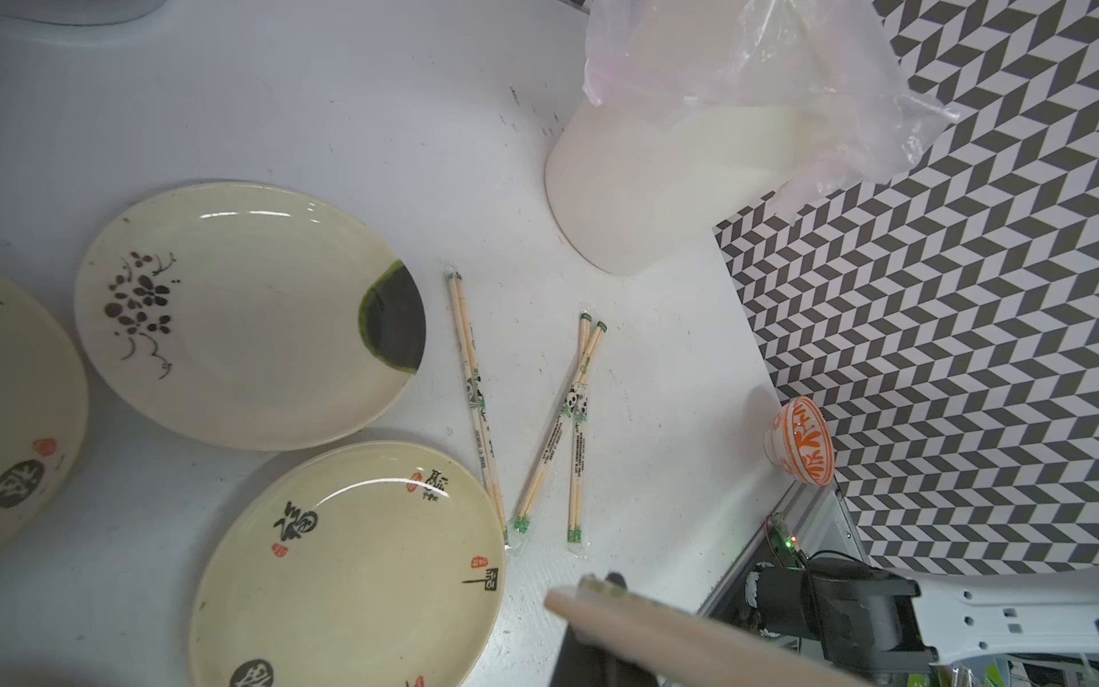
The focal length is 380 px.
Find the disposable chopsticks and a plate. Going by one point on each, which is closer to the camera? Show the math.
Disposable chopsticks: pixel (683, 631), depth ≈ 6.8 cm
Plate: pixel (237, 356), depth ≈ 22.0 cm
Comparison: 6.8 < 22.0
Closer to the camera: disposable chopsticks
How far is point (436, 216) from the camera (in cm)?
33.0
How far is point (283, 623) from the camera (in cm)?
20.0
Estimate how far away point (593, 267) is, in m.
0.429
